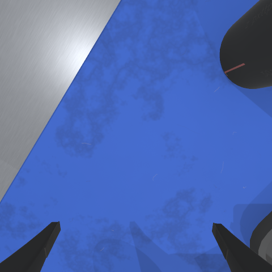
> Is the spot at pixel (0,188) or is the spot at pixel (184,171) the farther one from the camera?
the spot at pixel (0,188)
> Is the can near (271,45) or is the spot at pixel (180,210) the farther one from the camera?
the spot at pixel (180,210)
> Is the spot at pixel (45,38) or is the spot at pixel (129,265) the farther one from the camera?
the spot at pixel (45,38)
> Is the spot at pixel (25,97) or is the spot at pixel (103,241) the farther one from the camera?
the spot at pixel (25,97)
